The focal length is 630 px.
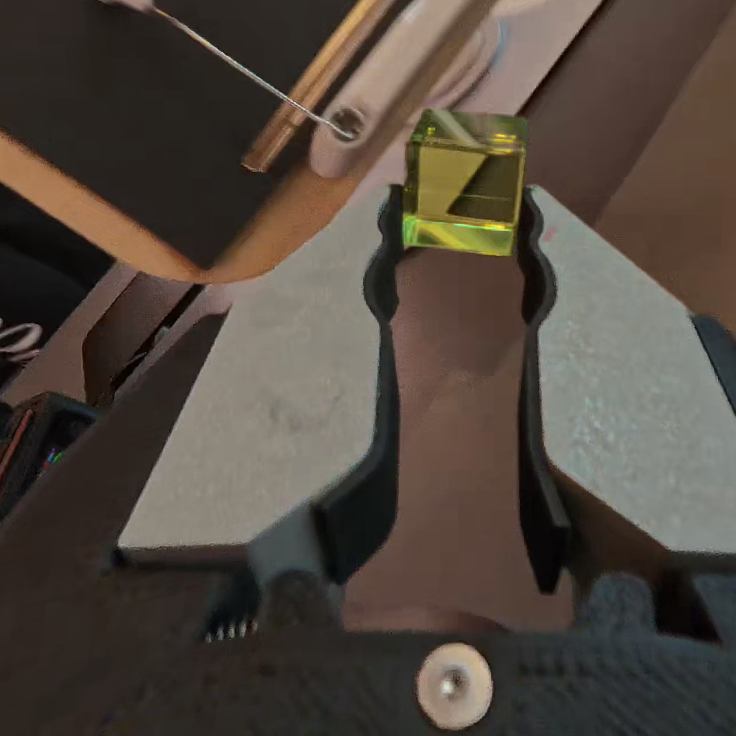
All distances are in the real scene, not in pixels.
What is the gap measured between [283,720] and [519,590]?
151 millimetres

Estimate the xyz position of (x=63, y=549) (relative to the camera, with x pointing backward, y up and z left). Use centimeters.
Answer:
(-7.3, -1.7, 2.9)

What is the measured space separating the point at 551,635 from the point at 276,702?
2.3 cm

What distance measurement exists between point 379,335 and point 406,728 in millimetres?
51

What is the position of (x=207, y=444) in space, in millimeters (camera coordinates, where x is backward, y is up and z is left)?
(-81, -8, 18)

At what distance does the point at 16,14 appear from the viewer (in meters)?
0.198

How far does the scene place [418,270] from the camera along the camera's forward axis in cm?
28.6

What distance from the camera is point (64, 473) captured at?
80 millimetres

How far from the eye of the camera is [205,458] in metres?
0.079

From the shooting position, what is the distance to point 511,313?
23.6 centimetres

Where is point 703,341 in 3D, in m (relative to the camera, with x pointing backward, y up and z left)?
(-0.084, 0.004, -0.048)

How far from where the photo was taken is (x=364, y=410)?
0.082m

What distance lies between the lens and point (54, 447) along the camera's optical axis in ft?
1.255

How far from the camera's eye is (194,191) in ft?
0.683

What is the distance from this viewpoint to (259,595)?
0.073 meters
